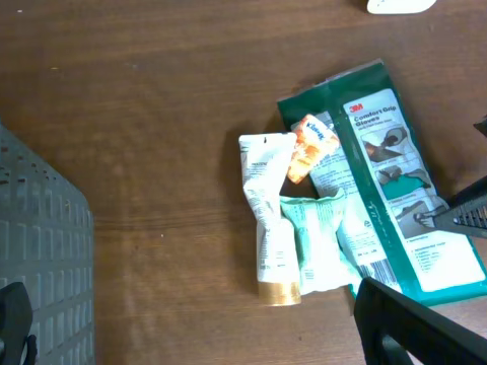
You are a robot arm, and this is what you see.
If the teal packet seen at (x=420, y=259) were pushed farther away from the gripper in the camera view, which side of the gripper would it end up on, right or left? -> right
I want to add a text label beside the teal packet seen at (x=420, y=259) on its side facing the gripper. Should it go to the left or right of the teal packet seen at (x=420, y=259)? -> left
